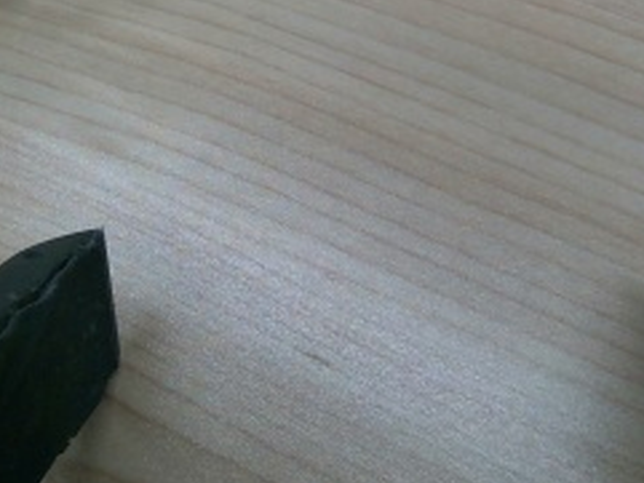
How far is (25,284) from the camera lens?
6.8 cm

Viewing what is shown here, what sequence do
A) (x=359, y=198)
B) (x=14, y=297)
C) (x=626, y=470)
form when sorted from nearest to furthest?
(x=14, y=297) → (x=626, y=470) → (x=359, y=198)

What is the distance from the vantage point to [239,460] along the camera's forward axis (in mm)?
90

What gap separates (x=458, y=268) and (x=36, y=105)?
0.297ft

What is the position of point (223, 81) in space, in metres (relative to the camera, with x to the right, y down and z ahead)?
(-0.020, -0.034, 0.121)

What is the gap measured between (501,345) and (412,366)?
0.60 inches

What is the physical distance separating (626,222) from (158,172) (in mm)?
88

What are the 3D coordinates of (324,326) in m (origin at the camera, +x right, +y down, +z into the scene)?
(0.001, 0.014, 0.098)

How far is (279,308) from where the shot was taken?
0.100 metres

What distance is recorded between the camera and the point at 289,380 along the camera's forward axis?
0.095 meters

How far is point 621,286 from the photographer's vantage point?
0.326ft

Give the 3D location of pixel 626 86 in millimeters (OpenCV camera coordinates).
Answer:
(64, -32, 117)

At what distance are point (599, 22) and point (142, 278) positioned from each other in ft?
0.362

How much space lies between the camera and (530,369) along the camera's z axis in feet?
0.309

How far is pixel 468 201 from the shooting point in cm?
10.7

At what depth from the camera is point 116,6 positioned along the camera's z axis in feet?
0.429

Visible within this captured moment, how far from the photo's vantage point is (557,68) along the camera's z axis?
0.119 m

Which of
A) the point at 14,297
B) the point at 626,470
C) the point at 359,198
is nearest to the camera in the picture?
the point at 14,297

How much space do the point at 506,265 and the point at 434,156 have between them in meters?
0.025

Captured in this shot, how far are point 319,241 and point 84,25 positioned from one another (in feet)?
0.246

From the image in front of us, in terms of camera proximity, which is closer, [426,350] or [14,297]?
[14,297]

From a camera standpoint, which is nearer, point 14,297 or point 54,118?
point 14,297
